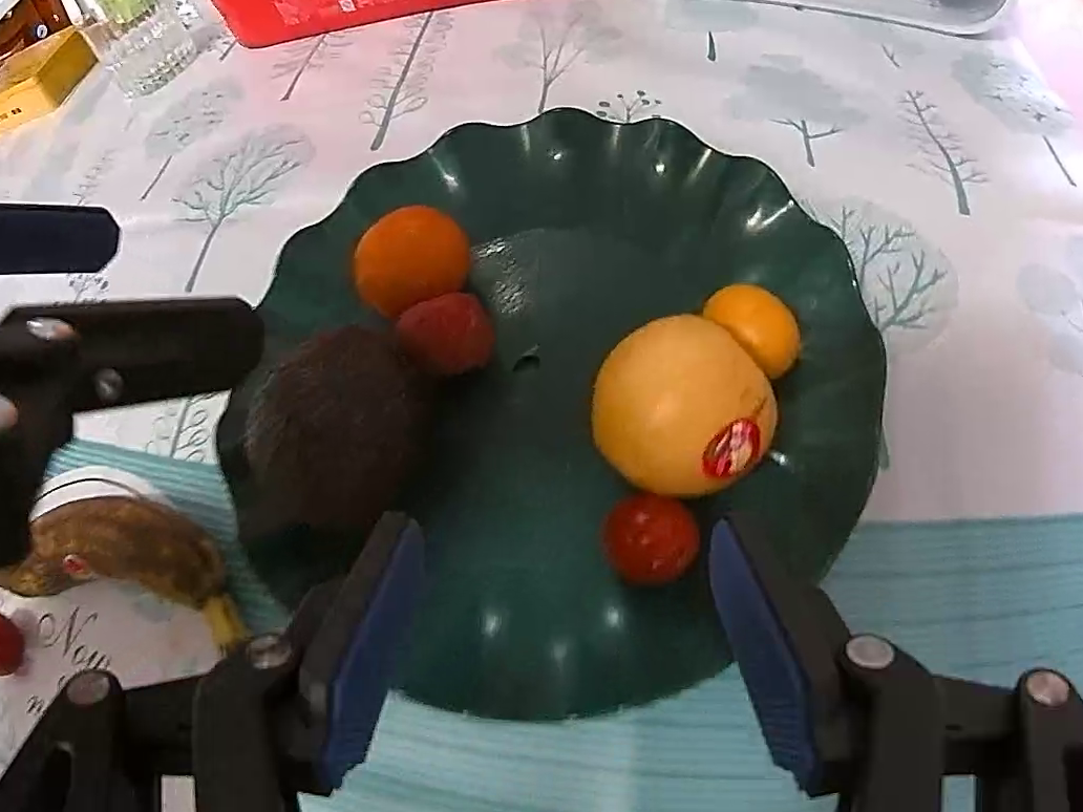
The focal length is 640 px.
Q1. Taking min over x of the image's centre point and the small yellow fruit located at (764, 325), which would be picked, the centre or the object?
A. the object B. the centre
A1. B

Q2. If the photo were rotated 180 degrees, which side of the small yellow fruit located at (764, 325) would the bumpy red fruit located at (444, 335) be on, left or right?
A. right B. left
A2. A

